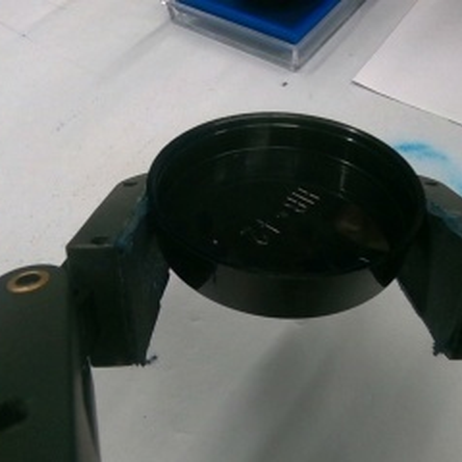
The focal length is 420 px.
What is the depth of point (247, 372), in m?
0.137
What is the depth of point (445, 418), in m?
0.124
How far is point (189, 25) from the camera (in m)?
0.230
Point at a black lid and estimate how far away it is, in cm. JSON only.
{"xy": [285, 218], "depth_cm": 10.5}
